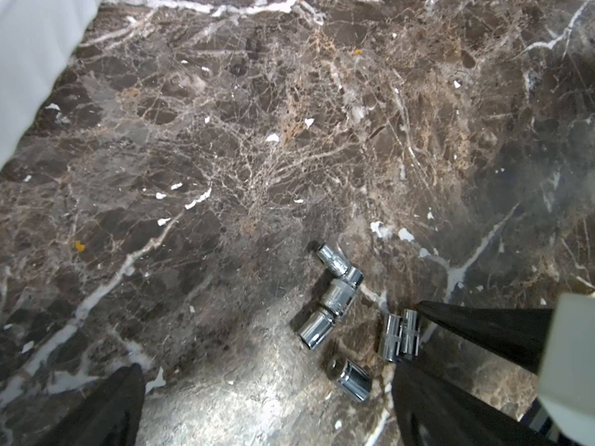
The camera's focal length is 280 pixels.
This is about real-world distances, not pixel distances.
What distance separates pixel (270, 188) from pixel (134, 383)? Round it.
about 11 cm
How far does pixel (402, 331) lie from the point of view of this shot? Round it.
about 19 cm
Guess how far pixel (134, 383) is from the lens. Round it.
about 8 cm
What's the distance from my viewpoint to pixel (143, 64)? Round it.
about 14 cm
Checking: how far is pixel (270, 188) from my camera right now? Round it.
about 17 cm
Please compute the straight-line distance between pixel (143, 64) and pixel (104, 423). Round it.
about 16 cm
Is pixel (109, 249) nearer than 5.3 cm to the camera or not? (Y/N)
N
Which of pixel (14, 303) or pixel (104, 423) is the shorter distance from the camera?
pixel (104, 423)
